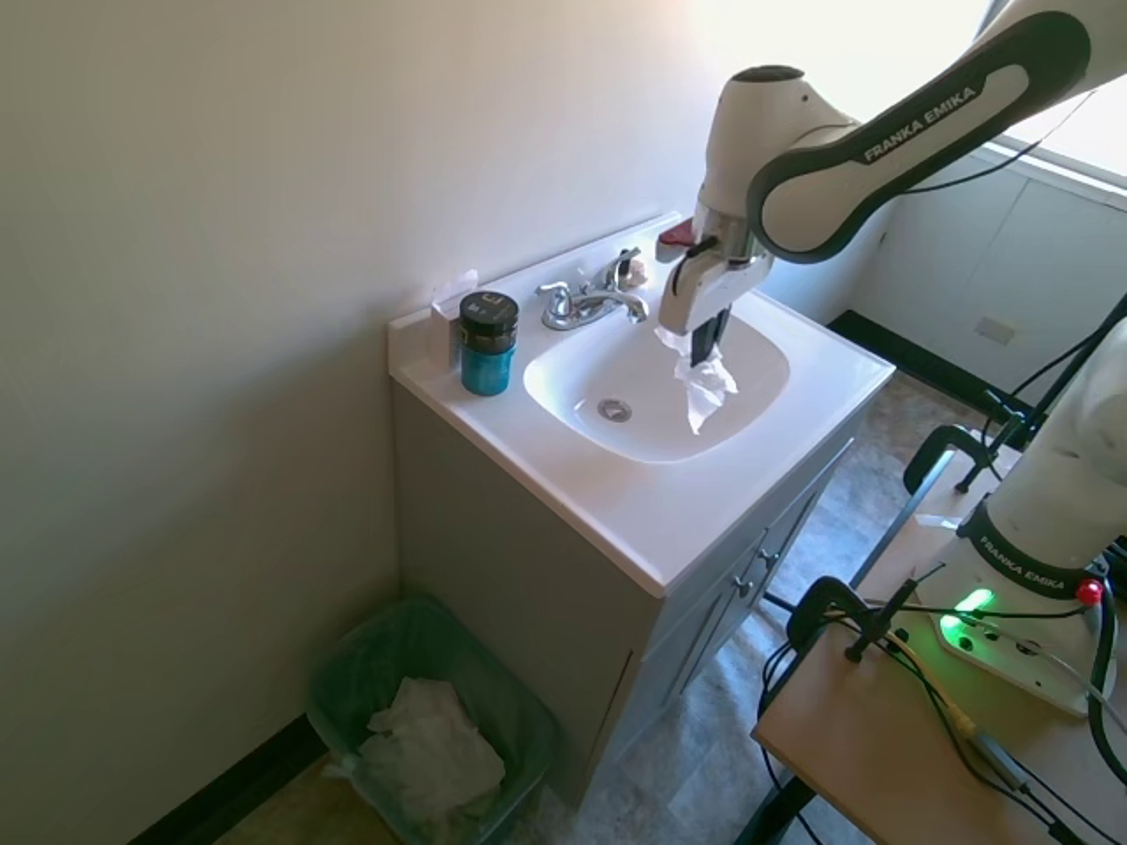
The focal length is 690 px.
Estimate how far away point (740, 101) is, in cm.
64.7
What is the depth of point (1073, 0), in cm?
47.3
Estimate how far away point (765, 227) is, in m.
0.608
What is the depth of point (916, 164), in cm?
53.9
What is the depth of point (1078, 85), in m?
0.493
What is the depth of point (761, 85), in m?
0.633
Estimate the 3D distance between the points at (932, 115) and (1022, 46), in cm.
6.4
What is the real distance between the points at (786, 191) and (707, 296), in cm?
18.1
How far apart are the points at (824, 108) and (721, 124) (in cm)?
9.4
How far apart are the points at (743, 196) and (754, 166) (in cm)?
3.2
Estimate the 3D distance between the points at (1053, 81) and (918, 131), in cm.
8.6
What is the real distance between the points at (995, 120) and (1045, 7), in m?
0.073
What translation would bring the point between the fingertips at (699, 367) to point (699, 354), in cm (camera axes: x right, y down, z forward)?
-0.5, -1.3, -2.4
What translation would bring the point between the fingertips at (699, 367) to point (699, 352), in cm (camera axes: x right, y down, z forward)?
-0.5, -1.5, -2.6
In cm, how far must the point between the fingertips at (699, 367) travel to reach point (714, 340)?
4.8
